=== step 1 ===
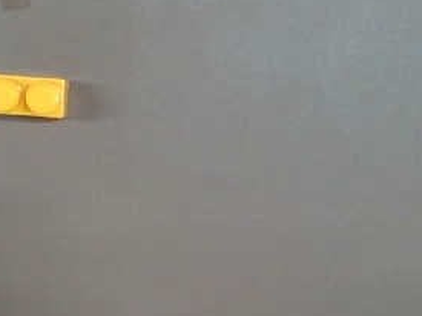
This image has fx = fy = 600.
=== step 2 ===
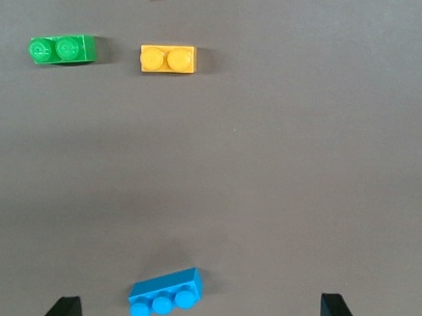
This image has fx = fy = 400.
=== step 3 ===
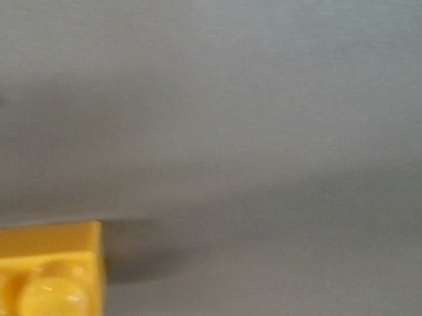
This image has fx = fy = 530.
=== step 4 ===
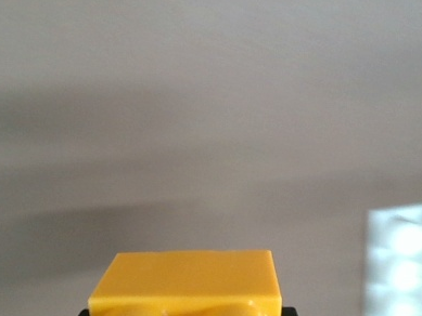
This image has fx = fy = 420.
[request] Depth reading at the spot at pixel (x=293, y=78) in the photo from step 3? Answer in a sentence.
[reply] In camera coordinates, the spot at pixel (x=293, y=78) in the photo from step 3 has a depth of 24.5 cm.
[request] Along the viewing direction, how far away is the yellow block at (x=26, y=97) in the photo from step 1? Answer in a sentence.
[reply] From where the picture was taken, the yellow block at (x=26, y=97) in the photo from step 1 is about 46.3 cm away.
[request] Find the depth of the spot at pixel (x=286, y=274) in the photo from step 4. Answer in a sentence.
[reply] Looking through the camera, the spot at pixel (x=286, y=274) in the photo from step 4 is about 32.0 cm away.
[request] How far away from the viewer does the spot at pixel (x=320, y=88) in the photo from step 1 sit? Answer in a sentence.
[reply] From where the picture was taken, the spot at pixel (x=320, y=88) in the photo from step 1 is about 54.6 cm away.
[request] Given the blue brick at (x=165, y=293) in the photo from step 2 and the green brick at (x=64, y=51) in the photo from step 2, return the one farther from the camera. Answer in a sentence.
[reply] Of the pair the blue brick at (x=165, y=293) in the photo from step 2 and the green brick at (x=64, y=51) in the photo from step 2, the one farther out is the blue brick.
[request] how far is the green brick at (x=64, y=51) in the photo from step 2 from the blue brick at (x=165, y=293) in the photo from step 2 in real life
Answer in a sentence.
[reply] The real-world distance between the blue brick at (x=165, y=293) in the photo from step 2 and the green brick at (x=64, y=51) in the photo from step 2 is approximately 33.7 cm.
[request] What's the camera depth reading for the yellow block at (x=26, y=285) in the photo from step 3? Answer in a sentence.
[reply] Along the camera's viewing axis, the yellow block at (x=26, y=285) in the photo from step 3 is 20.3 cm out.
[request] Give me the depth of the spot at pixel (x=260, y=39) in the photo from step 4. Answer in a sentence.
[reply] The estimated depth of the spot at pixel (x=260, y=39) in the photo from step 4 from the camera is 27.1 cm.
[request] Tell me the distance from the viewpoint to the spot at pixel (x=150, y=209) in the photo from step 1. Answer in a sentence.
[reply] Along the camera's viewing axis, the spot at pixel (x=150, y=209) in the photo from step 1 is 53.2 cm out.
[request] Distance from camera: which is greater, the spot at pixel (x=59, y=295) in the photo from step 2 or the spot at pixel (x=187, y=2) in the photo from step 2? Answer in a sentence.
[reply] For the spot at pixel (x=59, y=295) in the photo from step 2 versus the spot at pixel (x=187, y=2) in the photo from step 2, the deeper object is the spot at pixel (x=59, y=295) in the photo from step 2.
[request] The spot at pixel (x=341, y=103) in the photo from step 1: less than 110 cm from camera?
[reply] yes
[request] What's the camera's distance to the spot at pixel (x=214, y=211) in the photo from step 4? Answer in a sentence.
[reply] Relative to the camera, the spot at pixel (x=214, y=211) in the photo from step 4 sits at a depth of 29.8 cm.
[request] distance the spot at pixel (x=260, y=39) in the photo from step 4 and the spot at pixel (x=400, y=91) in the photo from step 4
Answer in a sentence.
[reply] The segment joining the spot at pixel (x=260, y=39) in the photo from step 4 and the spot at pixel (x=400, y=91) in the photo from step 4 has a length of 10.9 cm.
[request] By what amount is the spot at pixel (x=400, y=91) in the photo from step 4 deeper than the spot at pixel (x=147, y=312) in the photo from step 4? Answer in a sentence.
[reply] From the viewpoint, the spot at pixel (x=400, y=91) in the photo from step 4 is farther than the spot at pixel (x=147, y=312) in the photo from step 4 by approximately 16.3 cm.
